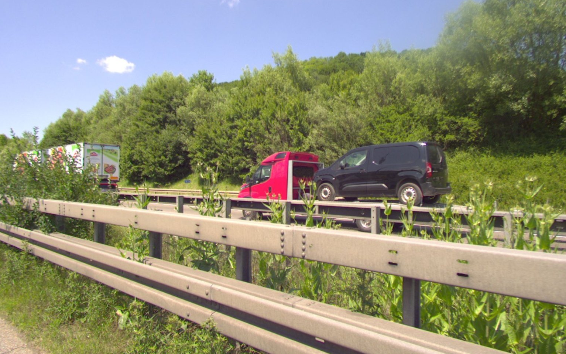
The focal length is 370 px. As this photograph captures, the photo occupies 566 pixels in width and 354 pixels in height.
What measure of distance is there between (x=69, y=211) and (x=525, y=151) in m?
24.0

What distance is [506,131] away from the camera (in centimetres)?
2362

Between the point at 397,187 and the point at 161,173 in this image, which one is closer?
the point at 397,187

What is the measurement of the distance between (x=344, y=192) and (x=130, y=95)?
5242 cm

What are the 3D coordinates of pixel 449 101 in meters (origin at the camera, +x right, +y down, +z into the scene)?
(12.00, -5.30, 26.85)

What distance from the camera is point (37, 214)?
20.2 feet

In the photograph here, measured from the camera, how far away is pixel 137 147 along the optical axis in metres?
43.9

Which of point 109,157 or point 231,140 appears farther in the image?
point 231,140

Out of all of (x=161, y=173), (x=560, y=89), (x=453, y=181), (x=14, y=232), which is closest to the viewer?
(x=14, y=232)

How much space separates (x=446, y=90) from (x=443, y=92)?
9.5 inches

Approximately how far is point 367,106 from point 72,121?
235 ft

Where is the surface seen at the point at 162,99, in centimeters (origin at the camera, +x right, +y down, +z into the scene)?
(-1497, -935, 4518)

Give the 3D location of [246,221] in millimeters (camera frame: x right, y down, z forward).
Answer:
(-1366, 1631, 13840)

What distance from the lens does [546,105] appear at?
19832 mm

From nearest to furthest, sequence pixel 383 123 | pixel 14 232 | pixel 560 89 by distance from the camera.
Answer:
pixel 14 232, pixel 560 89, pixel 383 123

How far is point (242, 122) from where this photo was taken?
109ft

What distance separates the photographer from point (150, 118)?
146 feet

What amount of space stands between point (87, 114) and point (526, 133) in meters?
75.5

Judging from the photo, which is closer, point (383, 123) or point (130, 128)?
point (383, 123)

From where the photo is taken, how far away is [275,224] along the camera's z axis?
1307 centimetres

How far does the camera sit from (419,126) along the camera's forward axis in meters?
24.6

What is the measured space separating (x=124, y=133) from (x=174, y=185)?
566 inches

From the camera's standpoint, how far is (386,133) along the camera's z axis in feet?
88.5
